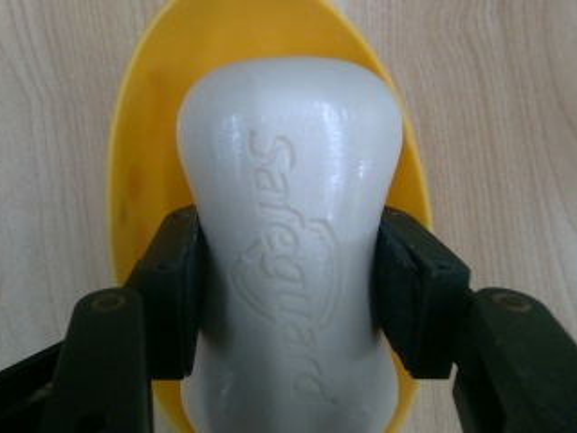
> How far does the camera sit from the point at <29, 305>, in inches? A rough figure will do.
Depth: 5 inches.
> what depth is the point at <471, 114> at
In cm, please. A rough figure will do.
I'd say 16 centimetres.
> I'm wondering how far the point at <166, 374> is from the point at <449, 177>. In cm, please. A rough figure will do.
I get 13 centimetres.
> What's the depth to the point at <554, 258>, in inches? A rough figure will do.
The camera is 7 inches from the point at <554, 258>.
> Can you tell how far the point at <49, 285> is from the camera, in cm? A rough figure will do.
Looks like 14 centimetres.
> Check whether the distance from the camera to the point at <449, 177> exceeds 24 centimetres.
No
